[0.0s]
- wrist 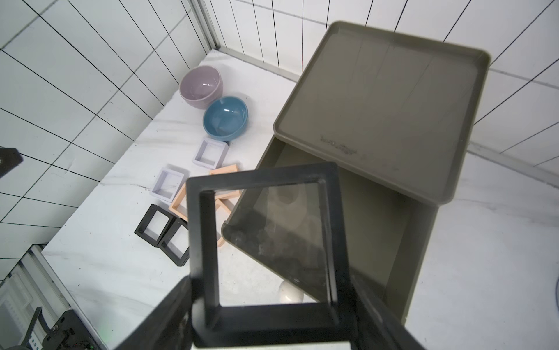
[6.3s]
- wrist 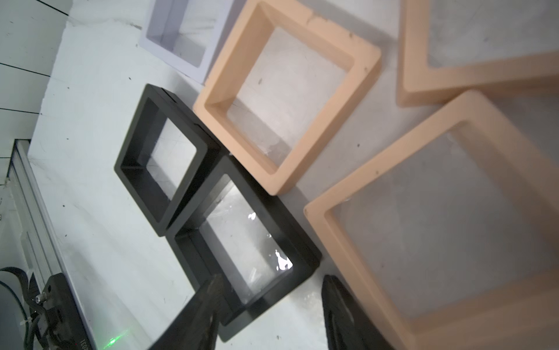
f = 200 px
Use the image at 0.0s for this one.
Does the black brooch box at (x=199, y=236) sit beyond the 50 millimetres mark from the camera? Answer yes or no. Yes
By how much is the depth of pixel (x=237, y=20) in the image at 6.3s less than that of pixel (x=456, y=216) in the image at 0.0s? 271 millimetres
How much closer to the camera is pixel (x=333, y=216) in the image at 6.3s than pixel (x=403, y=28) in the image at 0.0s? 279 millimetres
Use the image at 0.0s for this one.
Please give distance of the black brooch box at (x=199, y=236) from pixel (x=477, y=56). 347 millimetres
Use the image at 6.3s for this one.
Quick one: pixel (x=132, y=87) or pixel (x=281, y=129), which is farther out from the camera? Pixel (x=132, y=87)
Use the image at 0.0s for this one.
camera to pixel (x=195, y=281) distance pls 82 millimetres
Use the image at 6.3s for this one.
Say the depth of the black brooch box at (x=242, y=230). 123 millimetres
